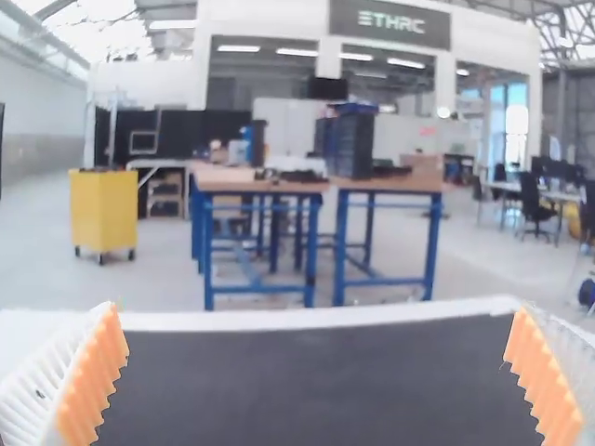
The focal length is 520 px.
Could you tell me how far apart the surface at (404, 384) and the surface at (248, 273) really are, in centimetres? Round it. 282 cm
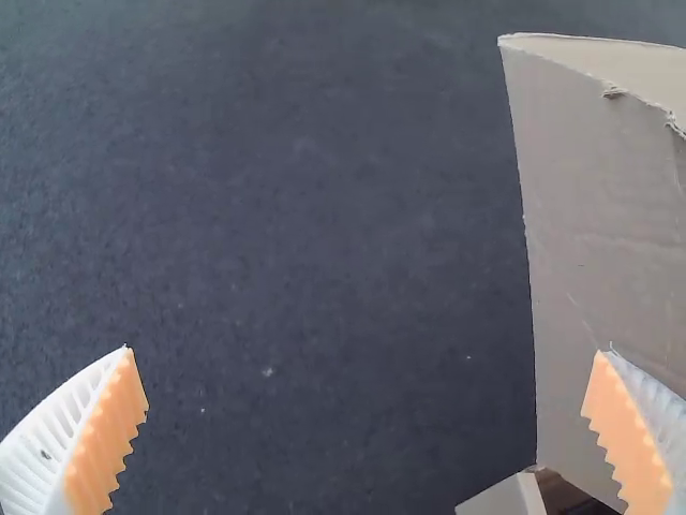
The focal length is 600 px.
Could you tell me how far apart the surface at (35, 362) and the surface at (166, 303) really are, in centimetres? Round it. 8 cm
